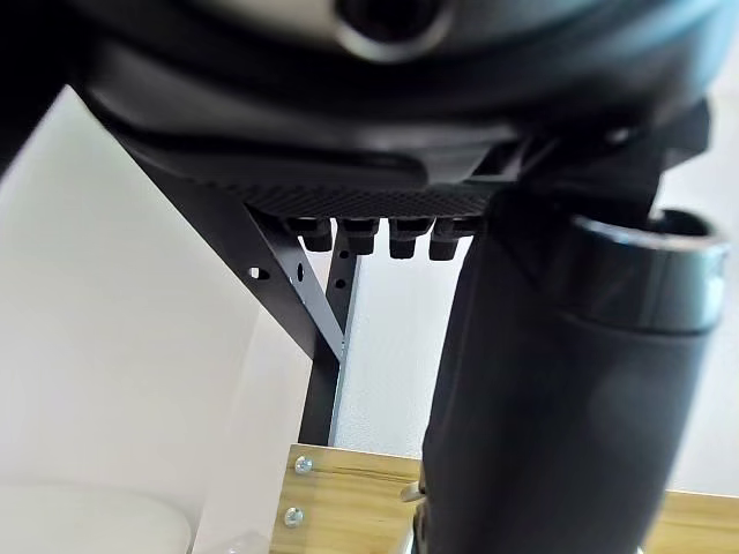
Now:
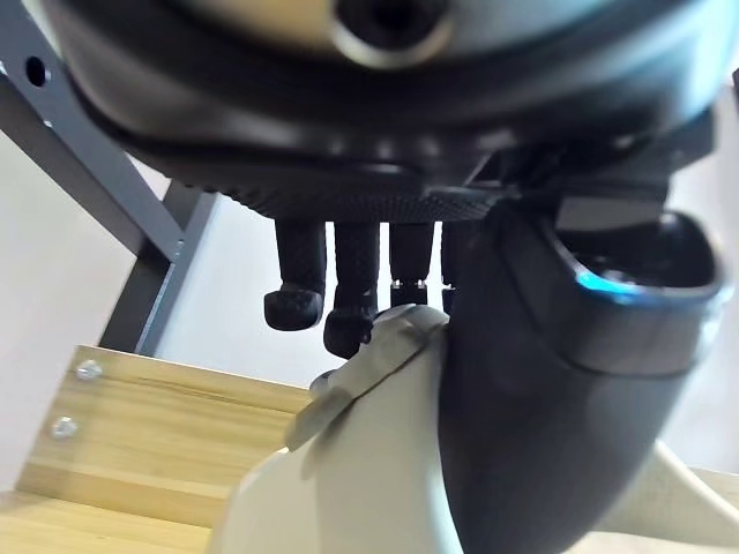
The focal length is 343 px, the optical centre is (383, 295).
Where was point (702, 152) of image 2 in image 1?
on the gripper
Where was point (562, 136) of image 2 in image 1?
on the gripper
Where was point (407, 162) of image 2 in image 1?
on the gripper
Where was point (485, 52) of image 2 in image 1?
on the gripper
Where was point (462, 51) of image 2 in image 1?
on the gripper
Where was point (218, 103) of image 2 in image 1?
on the gripper
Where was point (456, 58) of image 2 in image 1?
on the gripper
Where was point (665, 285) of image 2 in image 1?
on the gripper
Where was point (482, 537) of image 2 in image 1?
out of view
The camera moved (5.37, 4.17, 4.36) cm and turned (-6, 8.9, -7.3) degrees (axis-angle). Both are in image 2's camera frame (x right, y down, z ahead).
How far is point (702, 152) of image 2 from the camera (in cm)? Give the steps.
In image 1: it moves with the camera, so can't triangulate
Depth by eye ≈ 4.9 cm
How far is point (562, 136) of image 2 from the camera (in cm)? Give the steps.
In image 1: it moves with the camera, so can't triangulate
Depth by eye ≈ 4.7 cm
